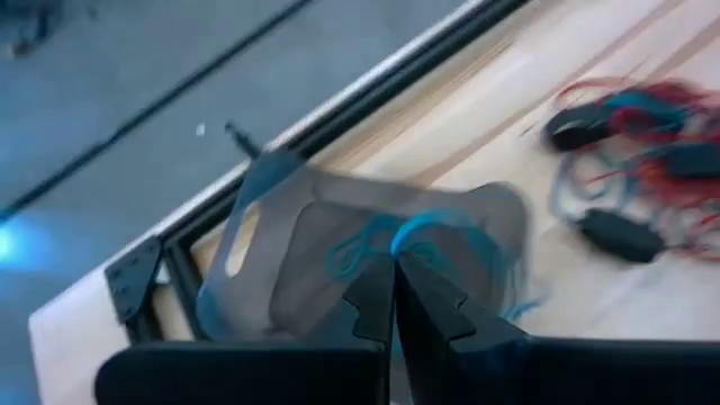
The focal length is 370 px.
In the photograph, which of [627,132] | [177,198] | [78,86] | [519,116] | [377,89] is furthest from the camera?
[78,86]

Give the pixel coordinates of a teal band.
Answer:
[415,228]

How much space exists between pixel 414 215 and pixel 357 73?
1.29 metres

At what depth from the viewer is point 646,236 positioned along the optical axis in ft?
0.78

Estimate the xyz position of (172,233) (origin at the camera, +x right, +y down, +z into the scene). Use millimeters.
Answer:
(-180, 26, 345)

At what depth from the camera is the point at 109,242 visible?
59.75 inches

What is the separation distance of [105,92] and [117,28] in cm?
43.3

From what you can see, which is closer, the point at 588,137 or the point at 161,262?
the point at 588,137

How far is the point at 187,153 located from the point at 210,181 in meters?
0.20

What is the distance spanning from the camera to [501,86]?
33.5 centimetres

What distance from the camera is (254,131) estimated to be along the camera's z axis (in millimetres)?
1518

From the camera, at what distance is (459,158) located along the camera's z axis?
32.1 cm

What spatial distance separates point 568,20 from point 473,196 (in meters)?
0.20

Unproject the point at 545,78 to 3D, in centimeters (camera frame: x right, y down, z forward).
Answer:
(16.5, -11.5, 32.8)

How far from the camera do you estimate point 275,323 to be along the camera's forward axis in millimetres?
306

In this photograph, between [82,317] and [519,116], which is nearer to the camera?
[519,116]

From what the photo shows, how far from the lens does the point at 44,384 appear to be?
13.44 inches

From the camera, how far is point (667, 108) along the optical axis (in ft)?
0.89
